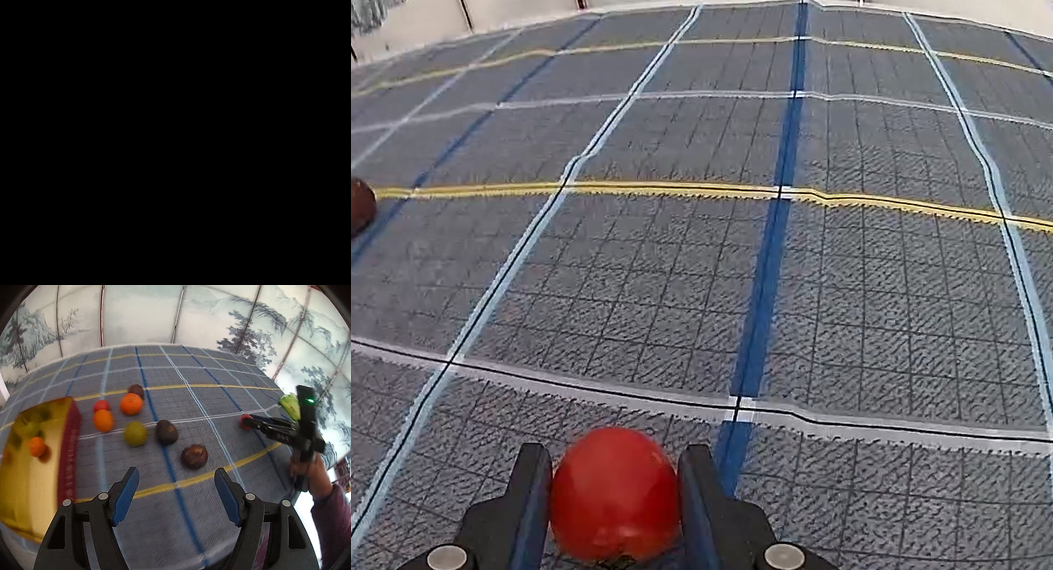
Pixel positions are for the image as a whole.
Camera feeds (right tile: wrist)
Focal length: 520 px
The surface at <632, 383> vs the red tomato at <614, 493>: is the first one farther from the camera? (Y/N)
Y
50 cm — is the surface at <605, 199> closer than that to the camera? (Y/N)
Y
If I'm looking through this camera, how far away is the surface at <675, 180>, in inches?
about 9.4 in
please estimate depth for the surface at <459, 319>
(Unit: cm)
about 18.7 cm
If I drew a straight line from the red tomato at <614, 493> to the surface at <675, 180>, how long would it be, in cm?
about 16.5 cm
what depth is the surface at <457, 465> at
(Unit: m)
about 0.141 m
